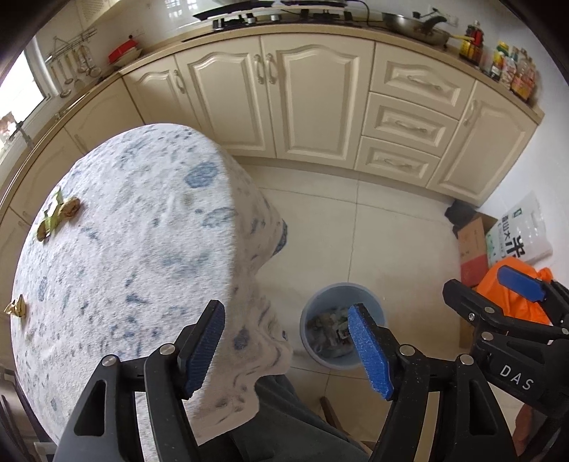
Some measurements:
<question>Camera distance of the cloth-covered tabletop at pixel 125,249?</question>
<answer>about 7.3 inches</answer>
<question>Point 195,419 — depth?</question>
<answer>about 4.6 inches</answer>
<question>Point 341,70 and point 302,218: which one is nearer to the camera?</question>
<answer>point 341,70</answer>
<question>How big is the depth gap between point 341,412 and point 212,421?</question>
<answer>about 20.2 inches</answer>
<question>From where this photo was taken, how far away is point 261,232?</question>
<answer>about 11.8 inches</answer>
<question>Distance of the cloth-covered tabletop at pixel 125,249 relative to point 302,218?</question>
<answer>about 35.0 inches</answer>
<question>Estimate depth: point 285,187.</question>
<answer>about 44.0 inches</answer>
